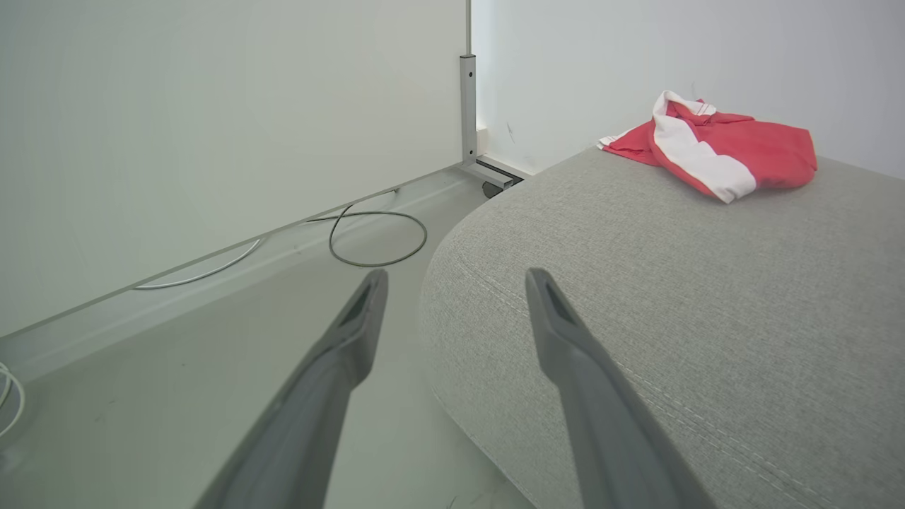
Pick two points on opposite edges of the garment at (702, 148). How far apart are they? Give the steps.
Actual span ≈ 19.5 cm
Edge pixels: (631, 129), (812, 179)
Apparent span = √((812 - 631)² + (179 - 129)²) = 188 px
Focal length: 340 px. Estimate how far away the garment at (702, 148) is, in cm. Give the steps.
Depth = focal length × actual span / apparent span = 340 × 19.5 / 188 = 35.3 cm
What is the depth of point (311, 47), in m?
0.639
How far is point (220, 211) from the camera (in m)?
0.649
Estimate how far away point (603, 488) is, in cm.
6.2
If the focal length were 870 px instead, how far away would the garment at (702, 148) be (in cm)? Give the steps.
Depth = focal length × actual span / apparent span = 870 × 19.5 / 188 = 90.2 cm
